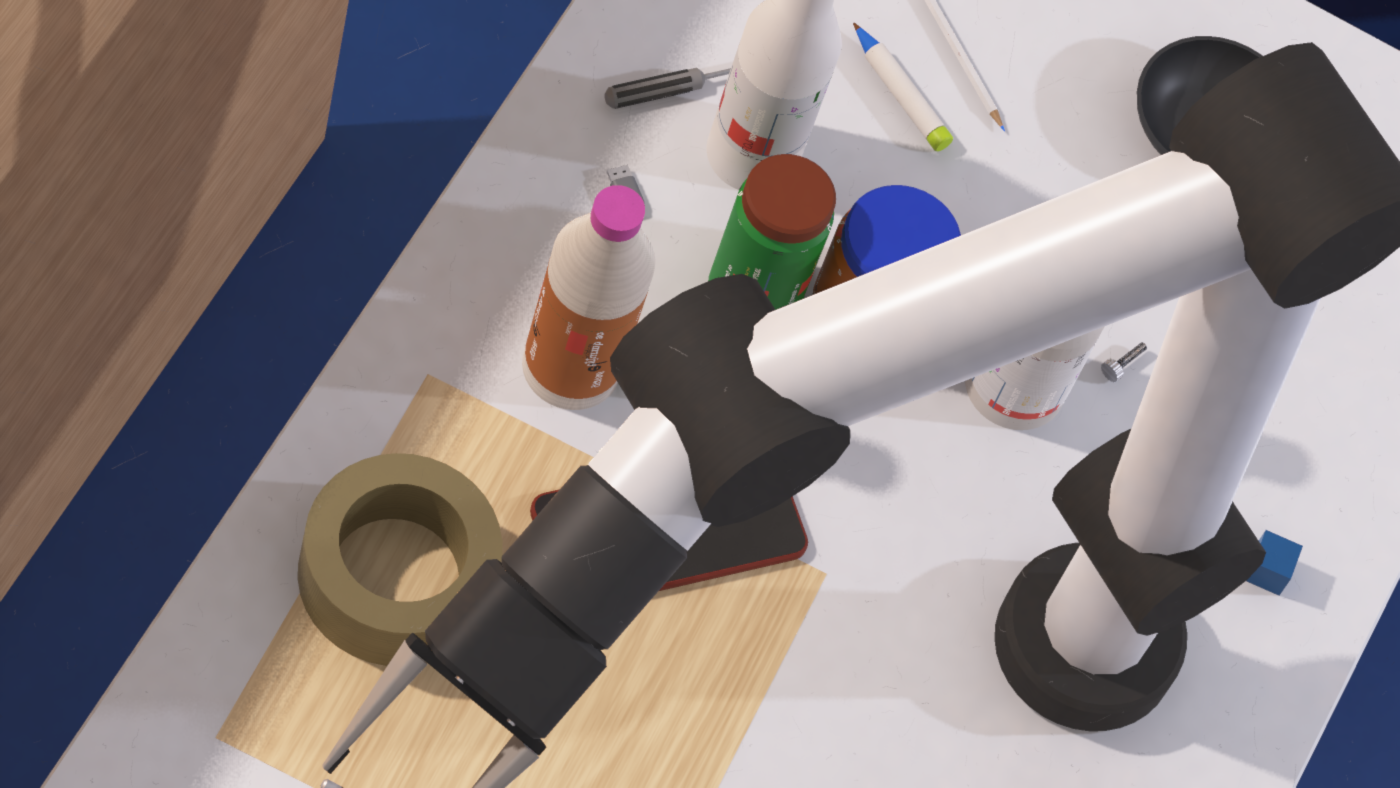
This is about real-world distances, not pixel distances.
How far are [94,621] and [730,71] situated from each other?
98.2cm

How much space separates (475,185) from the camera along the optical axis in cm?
263.5

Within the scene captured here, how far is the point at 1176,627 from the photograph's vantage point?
253.5cm

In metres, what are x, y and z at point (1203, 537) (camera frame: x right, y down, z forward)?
(0.280, 0.080, 2.347)

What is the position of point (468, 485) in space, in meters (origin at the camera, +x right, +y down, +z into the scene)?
(-0.136, 0.054, 2.484)

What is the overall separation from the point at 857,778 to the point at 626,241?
13.73 inches

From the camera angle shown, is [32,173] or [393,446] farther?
[32,173]

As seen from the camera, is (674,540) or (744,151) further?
(744,151)

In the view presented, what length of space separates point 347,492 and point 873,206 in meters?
0.37

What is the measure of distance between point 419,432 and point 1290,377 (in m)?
0.56

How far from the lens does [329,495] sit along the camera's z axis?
246.6 centimetres

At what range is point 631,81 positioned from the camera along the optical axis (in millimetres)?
2674

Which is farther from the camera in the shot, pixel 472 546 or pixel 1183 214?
pixel 472 546

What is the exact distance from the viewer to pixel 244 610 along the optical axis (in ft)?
8.12

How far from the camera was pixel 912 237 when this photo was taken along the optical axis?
2.56 m

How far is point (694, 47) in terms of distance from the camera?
2709mm

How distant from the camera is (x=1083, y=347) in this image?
2533 millimetres
